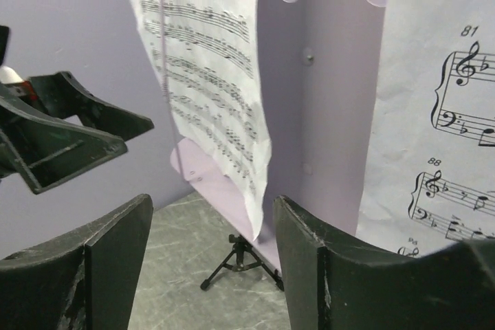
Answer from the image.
<question>How far away is the page located at (436, 202) from the hand's fingertips? A rough figure will do.</question>
<answer>9 cm</answer>
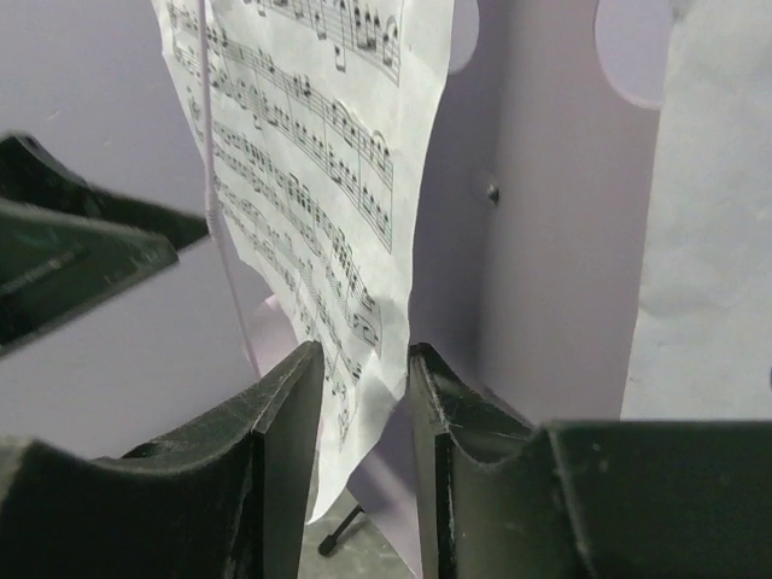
<question>How far away is the page located at (761, 326) from the hand's fingertips? A rough figure will do.</question>
<answer>10 cm</answer>
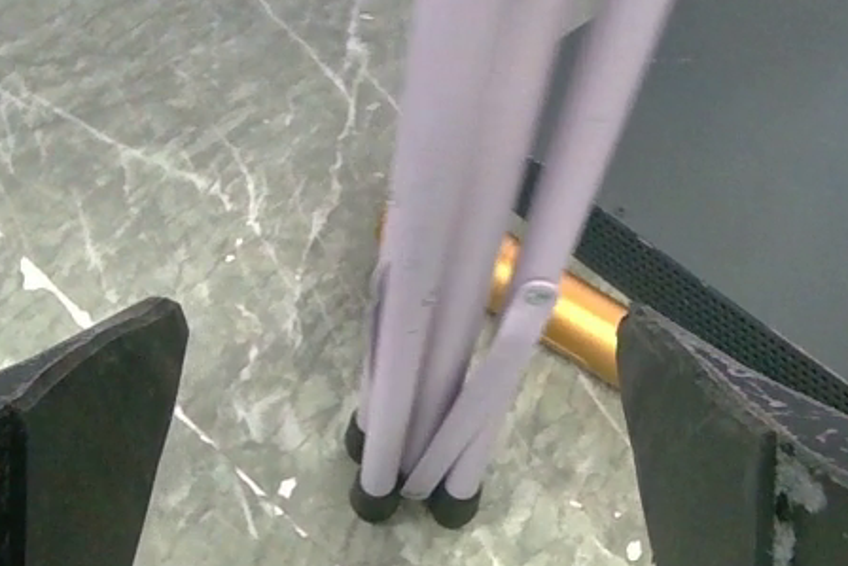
<question>How far away is the silver tripod from the hand's fingertips? A rough figure will do.</question>
<answer>12 cm</answer>
